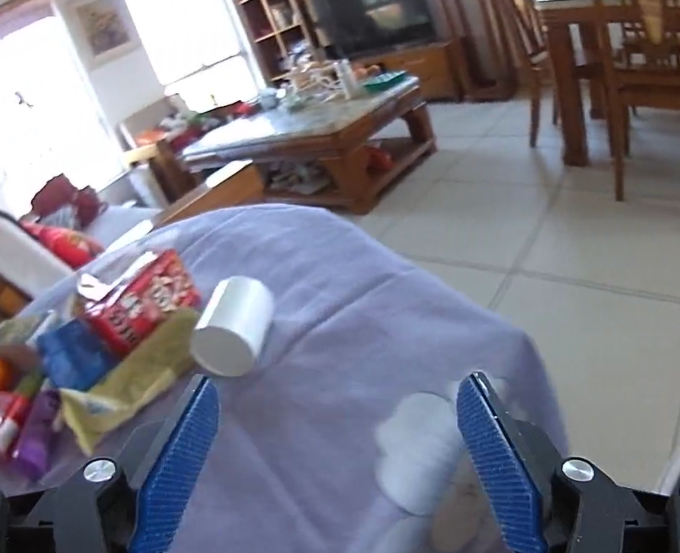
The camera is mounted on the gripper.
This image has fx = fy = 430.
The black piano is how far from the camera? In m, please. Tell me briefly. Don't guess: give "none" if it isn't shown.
none
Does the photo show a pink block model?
Nope.
